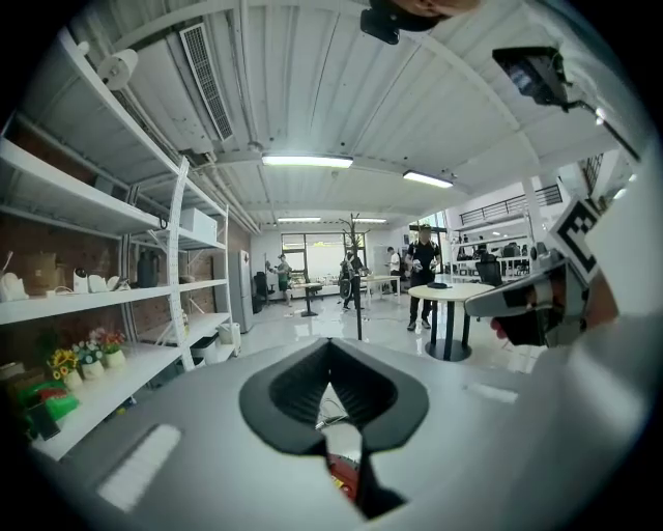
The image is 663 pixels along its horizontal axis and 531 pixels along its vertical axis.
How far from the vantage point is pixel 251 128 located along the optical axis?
1.453 meters

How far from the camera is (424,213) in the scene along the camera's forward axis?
4.384 meters

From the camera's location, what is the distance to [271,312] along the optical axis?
12.704 ft

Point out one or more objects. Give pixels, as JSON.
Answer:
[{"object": "cleaner", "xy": [342, 477]}]

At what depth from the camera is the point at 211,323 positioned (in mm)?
1277

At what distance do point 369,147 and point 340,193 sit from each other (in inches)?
61.30

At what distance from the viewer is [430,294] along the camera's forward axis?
136.8cm

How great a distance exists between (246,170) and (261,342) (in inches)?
111.79

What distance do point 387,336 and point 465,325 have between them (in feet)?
3.413

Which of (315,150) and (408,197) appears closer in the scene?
(315,150)

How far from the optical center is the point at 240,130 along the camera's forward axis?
1438 millimetres

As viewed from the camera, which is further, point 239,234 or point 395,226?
point 395,226

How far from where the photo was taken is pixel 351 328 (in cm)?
255.6

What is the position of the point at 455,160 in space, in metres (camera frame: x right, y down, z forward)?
(2.251, -1.848, 2.045)

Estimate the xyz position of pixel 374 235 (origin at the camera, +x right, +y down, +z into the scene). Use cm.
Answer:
(147.2, -89.8, 496.7)

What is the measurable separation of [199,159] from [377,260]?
4960 mm

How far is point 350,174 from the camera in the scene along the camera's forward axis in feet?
9.040
